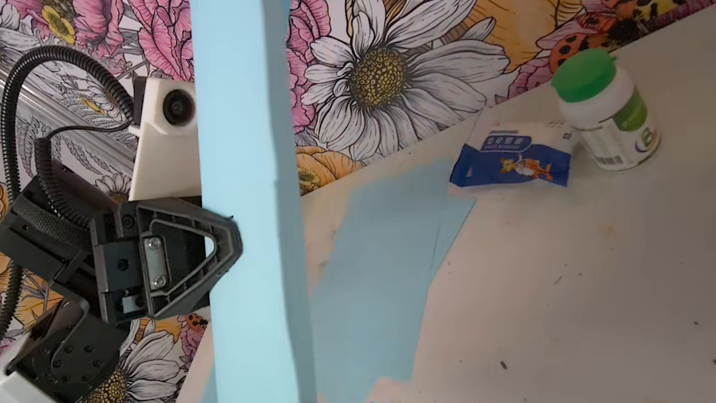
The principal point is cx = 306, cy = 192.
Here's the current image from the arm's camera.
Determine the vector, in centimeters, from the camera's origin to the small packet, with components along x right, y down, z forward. (23.4, -5.5, 39.9)
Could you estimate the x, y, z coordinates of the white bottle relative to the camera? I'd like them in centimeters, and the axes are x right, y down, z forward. (23.8, -8.0, 30.0)
